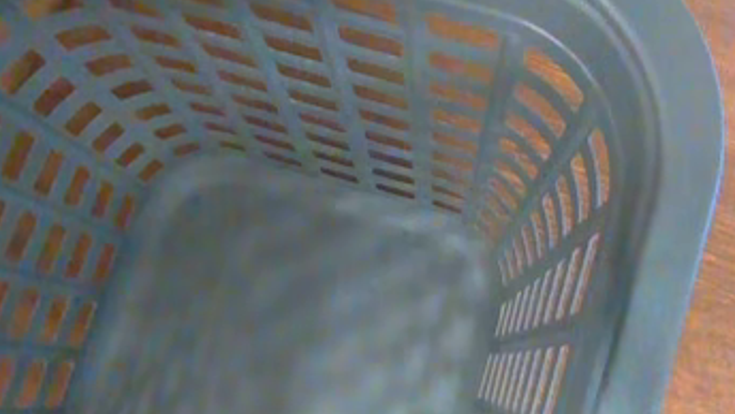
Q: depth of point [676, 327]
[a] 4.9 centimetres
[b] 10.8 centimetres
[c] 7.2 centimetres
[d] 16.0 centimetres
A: [d]
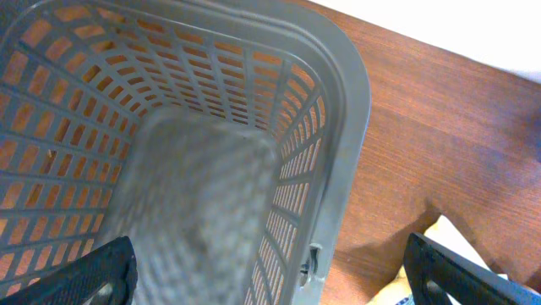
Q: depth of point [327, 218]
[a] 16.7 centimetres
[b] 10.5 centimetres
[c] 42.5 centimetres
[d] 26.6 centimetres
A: [a]
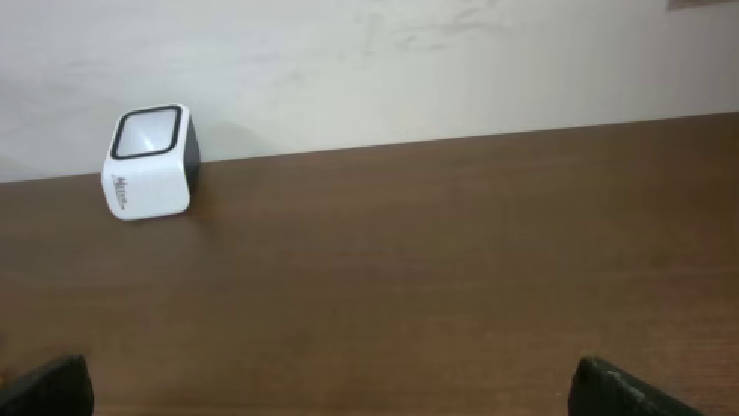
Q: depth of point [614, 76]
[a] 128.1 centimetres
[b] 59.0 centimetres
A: [b]
